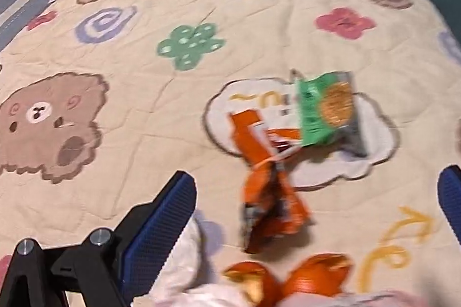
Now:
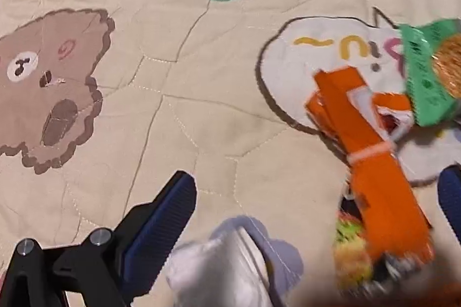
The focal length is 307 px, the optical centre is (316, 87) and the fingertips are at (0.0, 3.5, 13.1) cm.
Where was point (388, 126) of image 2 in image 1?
[279, 149]
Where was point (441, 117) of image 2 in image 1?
[320, 142]
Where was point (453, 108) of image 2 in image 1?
[332, 135]
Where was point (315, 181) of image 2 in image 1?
[237, 186]
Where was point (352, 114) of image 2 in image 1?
[251, 141]
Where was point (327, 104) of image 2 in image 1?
[238, 135]
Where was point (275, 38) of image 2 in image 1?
[217, 96]
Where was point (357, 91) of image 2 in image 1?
[254, 125]
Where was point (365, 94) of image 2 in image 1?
[259, 127]
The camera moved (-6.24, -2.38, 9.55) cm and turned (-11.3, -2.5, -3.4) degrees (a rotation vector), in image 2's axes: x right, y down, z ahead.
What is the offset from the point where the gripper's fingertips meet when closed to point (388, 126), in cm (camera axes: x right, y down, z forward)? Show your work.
Match in image 1: (279, 149)
Lens distortion: small
Corrected for the turn = (279, 149) rotated by (11.3, 2.5, 3.4) degrees = (291, 86)
Parallax in x = 291 - 388 = -97 px
Pixels from centre = 291 - 316 = -25 px
Depth = (focal length * move right - pixels from centre * move ahead) / parallax = (307 * (-6.24) - (-25) * 9.55) / (-97) = (-1915.68 - (-238.75)) / (-97) = -1676.93 / (-97) = 17.3 cm
Right of the camera ≈ 4.2 cm
Down from the camera ≈ 2.3 cm
Offset = (right, down, depth) - fingertips = (4.2, 2.3, 17.3) - (0.0, 3.5, 13.1) = (4.2, -1.2, 4.2) cm
Would closing now pinch that exact spot? no
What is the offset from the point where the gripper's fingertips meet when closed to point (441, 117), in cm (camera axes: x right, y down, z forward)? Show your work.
Match in image 1: (320, 142)
Lens distortion: too large to triangulate
Estimated depth ≈ 17.6 cm
Right of the camera ≈ 7.7 cm
Down from the camera ≈ 1.9 cm
Offset = (right, down, depth) - fingertips = (7.7, 1.9, 17.6) - (0.0, 3.5, 13.1) = (7.7, -1.6, 4.5) cm
Would closing now pinch that exact spot? no
